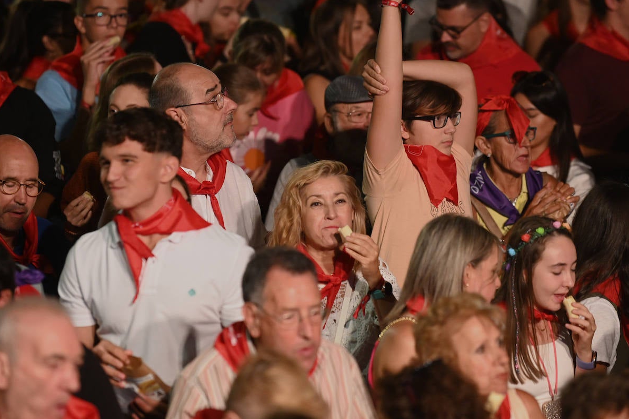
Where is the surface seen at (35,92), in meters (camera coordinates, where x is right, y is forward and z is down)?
(-1.79, 12.35, -0.75)

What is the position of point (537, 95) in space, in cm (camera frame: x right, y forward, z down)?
(134, 1157, -68)

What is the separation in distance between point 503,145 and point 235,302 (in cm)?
381

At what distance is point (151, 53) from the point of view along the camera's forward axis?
12.3 meters

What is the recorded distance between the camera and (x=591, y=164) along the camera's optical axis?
42.3 ft

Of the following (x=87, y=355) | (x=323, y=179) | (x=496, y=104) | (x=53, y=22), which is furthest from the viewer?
(x=53, y=22)

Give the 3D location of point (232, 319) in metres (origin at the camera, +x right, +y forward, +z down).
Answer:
(-0.32, 7.40, 0.42)

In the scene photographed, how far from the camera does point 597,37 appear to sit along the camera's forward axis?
13427 mm

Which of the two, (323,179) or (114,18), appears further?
(114,18)

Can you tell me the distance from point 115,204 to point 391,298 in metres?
1.82

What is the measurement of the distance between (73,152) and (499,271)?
4.39 metres

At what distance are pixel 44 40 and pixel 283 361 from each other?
7966 millimetres

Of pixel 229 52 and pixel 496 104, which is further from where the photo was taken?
pixel 229 52

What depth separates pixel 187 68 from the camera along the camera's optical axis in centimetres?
928

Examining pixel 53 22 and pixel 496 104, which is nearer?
pixel 496 104

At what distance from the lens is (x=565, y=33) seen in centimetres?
1472

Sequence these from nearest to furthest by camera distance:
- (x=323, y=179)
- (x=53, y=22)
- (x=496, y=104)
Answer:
(x=323, y=179)
(x=496, y=104)
(x=53, y=22)

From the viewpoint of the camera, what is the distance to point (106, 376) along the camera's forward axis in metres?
6.74

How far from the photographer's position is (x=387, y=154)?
8.83m

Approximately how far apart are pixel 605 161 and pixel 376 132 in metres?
4.46

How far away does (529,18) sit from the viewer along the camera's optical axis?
1576cm

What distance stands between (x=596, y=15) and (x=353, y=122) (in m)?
3.33

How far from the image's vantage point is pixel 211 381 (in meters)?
6.53
